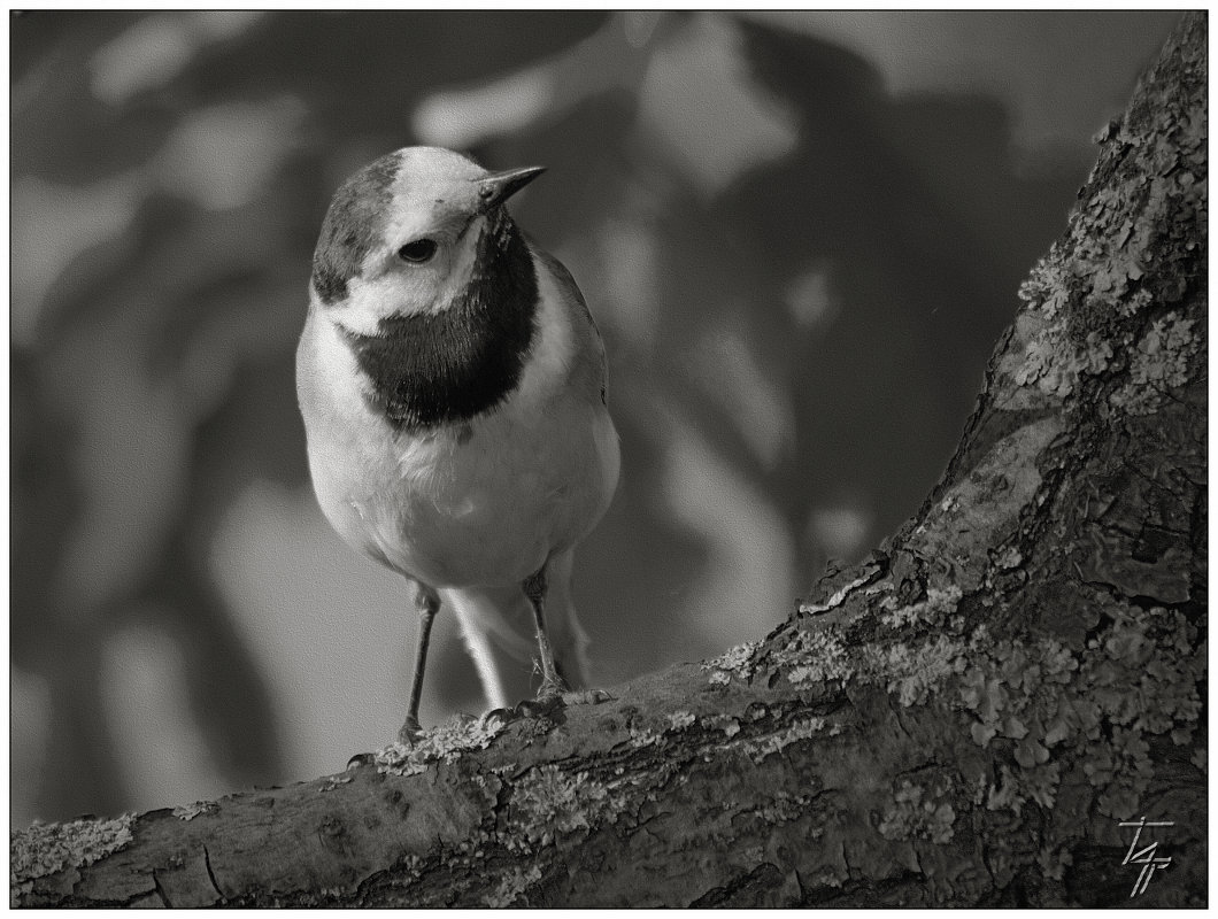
Prompt: Is it the case that point [78, 580] lies farther from the camera than point [929, 772]? Answer yes or no.
Response: yes

Prompt: So how far is point [885, 734] from the bird seen at [457, 414]?
Response: 9.4 cm

Prompt: Relative to the camera, is point [687, 83] farther off than point [885, 734]? Answer yes or no.
Response: yes

Prompt: Point [929, 772] to point [687, 83], how far?
Response: 14.8 cm

Prompt: what is distance of the bird to the camera
Response: 30.1 cm

